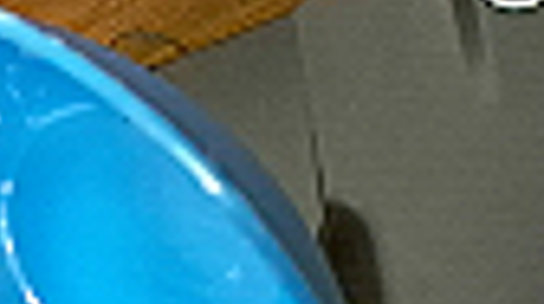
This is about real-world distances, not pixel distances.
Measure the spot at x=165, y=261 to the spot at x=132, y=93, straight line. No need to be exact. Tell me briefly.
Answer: Somewhere around 81mm.
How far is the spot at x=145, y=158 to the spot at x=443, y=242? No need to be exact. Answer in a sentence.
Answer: That's roughly 321mm.
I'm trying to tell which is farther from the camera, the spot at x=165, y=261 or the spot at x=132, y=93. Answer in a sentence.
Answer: It would be the spot at x=165, y=261.
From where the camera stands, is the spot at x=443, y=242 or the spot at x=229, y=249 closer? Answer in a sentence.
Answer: It's the spot at x=229, y=249.
